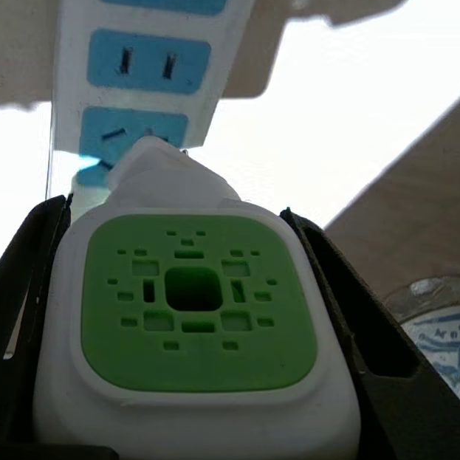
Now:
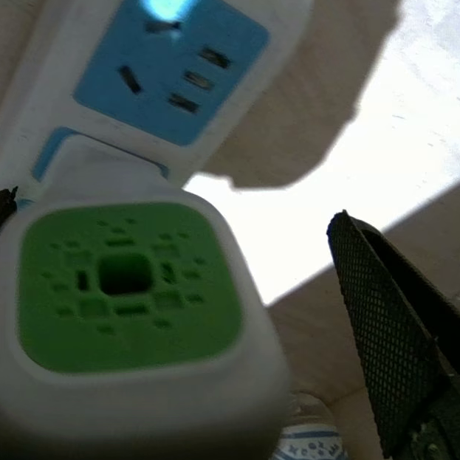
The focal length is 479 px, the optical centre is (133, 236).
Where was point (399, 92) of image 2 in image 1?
out of view
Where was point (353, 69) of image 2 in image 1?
out of view
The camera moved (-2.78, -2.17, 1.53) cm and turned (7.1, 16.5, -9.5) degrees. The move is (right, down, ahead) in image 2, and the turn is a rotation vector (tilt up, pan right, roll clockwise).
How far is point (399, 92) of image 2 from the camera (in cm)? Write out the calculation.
Same point in image 1: out of view, so can't triangulate
Depth by eye ≈ 16.4 cm
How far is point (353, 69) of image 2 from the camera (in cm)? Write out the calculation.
Same point in image 1: out of view, so can't triangulate
Depth by eye ≈ 15.7 cm
